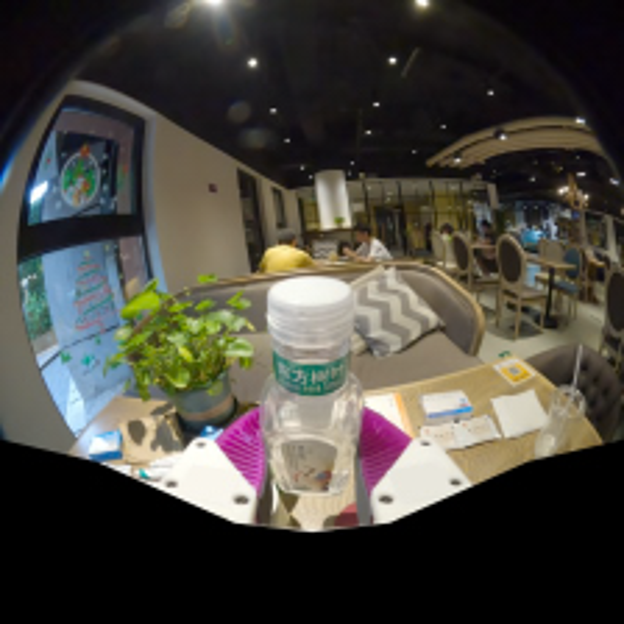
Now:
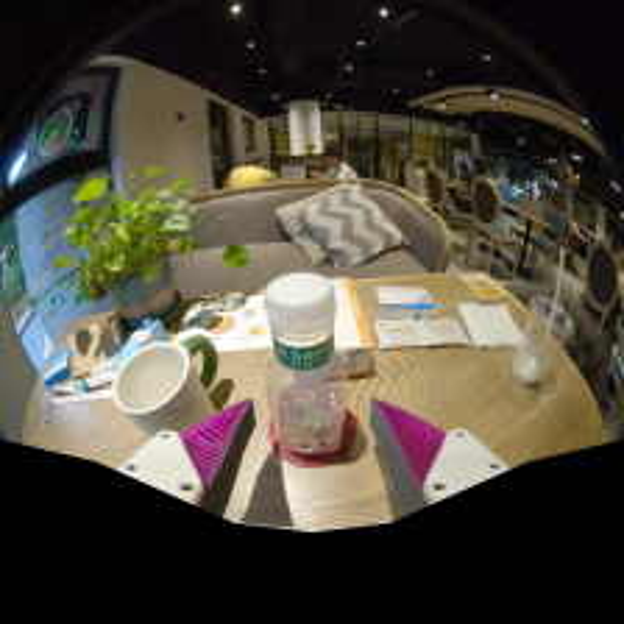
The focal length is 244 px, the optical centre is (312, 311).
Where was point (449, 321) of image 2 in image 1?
[484, 419]
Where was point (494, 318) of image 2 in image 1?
[522, 406]
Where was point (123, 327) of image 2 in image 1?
[182, 427]
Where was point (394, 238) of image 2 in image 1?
[430, 321]
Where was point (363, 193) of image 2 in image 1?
[398, 278]
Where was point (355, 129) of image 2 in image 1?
[379, 197]
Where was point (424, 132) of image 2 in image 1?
[444, 191]
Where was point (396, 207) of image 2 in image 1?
[430, 288]
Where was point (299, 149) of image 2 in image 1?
[329, 222]
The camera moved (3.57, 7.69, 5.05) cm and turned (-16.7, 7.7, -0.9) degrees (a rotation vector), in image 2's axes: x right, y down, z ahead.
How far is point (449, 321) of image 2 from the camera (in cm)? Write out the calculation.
In image 1: (484, 419)
Lens distortion: too large to triangulate
Depth by eye ≈ 35.2 cm
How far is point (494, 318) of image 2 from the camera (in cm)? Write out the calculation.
In image 1: (522, 406)
Lens distortion: too large to triangulate
Depth by eye ≈ 34.5 cm
